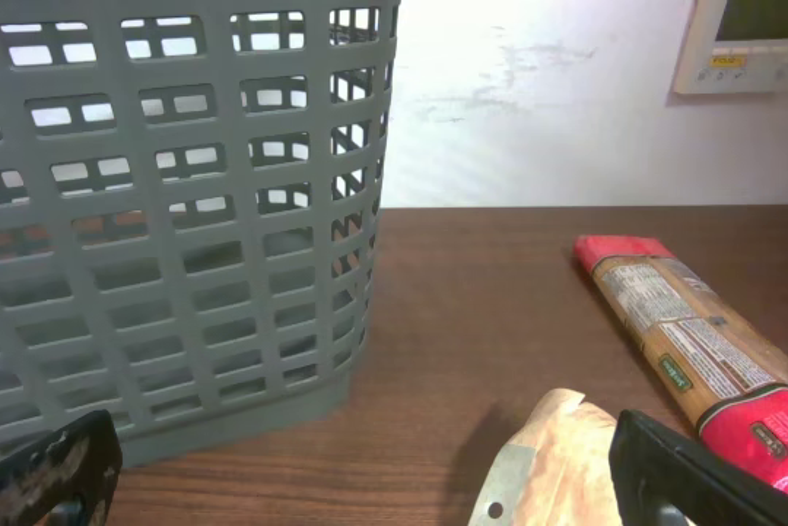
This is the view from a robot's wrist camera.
Question: Lateral offset direction of the red-ended packet at (763, 415) relative to the TCP: left or right?
Answer: right

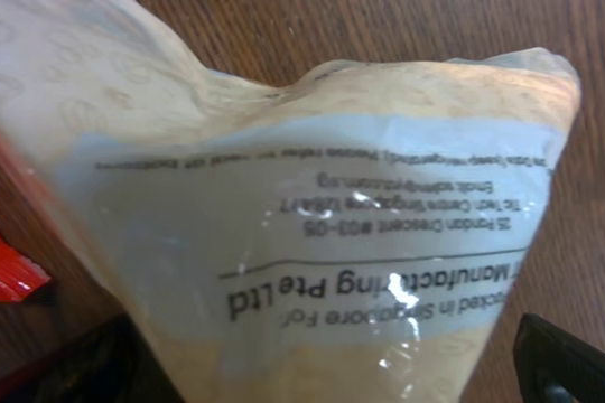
Question: Lateral offset direction of the red-ended packet at (10, 275) relative to the TCP: left or right?
Answer: left

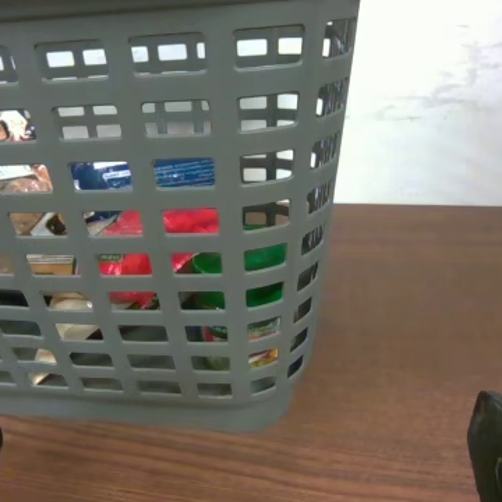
Question: Lateral offset direction of the basket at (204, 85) relative to the TCP: left or right?
Answer: left

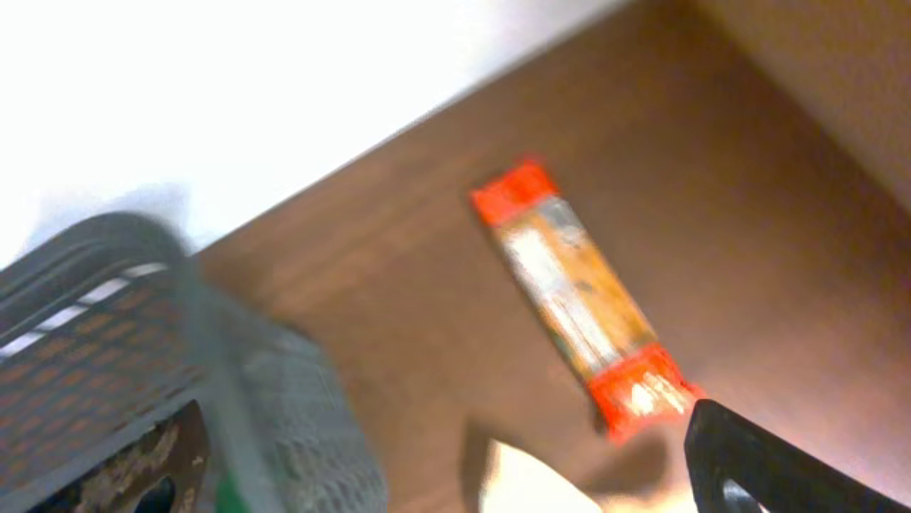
Question: Lateral offset direction of the red-ended packet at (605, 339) relative to the TCP: left or right?
Answer: right

